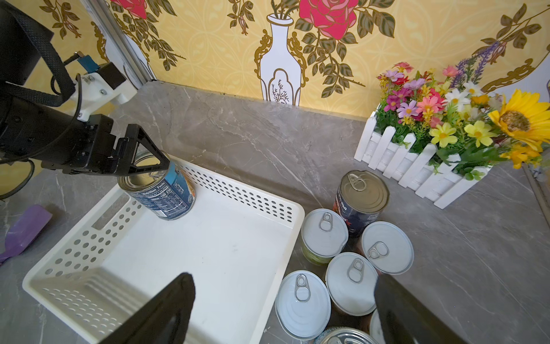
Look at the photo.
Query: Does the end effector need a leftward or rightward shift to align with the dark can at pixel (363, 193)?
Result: right
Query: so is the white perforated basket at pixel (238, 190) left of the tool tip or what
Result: yes
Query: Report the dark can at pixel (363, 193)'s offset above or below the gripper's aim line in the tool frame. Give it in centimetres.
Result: down 7
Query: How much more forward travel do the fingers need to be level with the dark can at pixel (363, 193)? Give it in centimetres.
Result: 19
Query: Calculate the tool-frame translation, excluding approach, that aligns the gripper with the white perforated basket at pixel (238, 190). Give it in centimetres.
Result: left 8 / down 10
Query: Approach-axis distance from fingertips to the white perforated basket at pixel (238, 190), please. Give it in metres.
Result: 0.25
